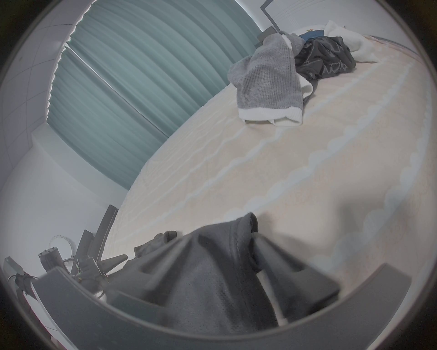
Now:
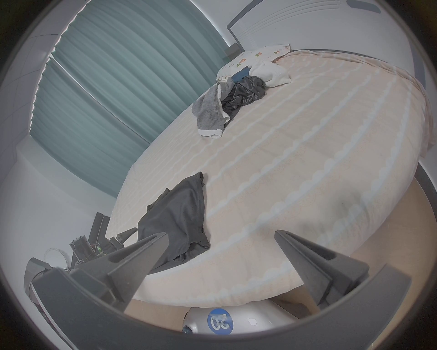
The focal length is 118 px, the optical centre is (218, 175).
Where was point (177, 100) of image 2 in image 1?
[203, 90]
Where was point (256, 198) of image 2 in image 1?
out of view
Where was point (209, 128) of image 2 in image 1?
[271, 104]
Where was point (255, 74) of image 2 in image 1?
[335, 36]
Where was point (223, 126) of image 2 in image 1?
[301, 103]
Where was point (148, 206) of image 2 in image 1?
[136, 249]
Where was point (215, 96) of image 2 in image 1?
[284, 44]
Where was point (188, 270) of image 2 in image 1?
out of view
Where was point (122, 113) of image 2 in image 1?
[140, 103]
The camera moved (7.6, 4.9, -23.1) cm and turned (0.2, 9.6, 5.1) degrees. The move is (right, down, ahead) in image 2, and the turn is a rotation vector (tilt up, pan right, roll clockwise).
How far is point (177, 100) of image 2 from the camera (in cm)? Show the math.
In image 1: (203, 90)
Lens distortion: too large to triangulate
Depth by eye ≈ 134.2 cm
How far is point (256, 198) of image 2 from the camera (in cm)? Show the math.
In image 1: out of view, so can't triangulate
Depth by eye ≈ 20.0 cm
